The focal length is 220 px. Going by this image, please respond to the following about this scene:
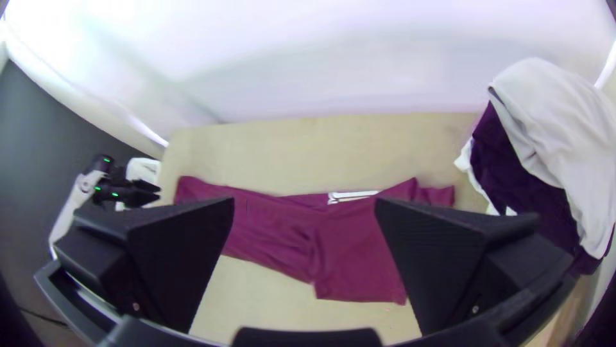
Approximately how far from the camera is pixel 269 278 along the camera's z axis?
0.376m

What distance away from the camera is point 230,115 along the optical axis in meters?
0.740

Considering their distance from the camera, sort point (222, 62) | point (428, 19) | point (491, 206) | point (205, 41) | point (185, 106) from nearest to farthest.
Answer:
point (491, 206) → point (428, 19) → point (205, 41) → point (222, 62) → point (185, 106)

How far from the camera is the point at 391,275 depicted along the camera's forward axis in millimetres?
298

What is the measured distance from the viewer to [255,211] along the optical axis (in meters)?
0.439

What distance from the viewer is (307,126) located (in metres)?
0.491

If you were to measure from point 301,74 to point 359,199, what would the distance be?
1.020ft

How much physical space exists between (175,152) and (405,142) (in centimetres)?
71.9

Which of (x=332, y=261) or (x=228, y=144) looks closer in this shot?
(x=332, y=261)

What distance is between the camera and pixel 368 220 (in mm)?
345

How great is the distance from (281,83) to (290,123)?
114 millimetres

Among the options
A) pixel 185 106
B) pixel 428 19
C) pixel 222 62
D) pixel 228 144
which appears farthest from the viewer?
pixel 185 106

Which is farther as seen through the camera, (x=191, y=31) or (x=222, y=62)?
(x=222, y=62)

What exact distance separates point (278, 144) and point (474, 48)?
1.564ft

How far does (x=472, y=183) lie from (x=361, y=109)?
35.3 cm

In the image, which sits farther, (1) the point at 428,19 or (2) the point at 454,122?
(2) the point at 454,122

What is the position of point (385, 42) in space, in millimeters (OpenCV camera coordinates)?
(149, -201, 371)

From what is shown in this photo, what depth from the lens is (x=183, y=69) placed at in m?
0.536

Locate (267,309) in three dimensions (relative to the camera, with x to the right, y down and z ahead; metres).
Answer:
(-0.083, 0.323, 0.348)

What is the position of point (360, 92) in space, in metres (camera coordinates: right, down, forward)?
(0.127, -0.132, 0.514)

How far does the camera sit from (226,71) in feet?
1.743

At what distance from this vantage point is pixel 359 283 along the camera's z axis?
0.313 m

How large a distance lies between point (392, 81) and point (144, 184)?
707 millimetres
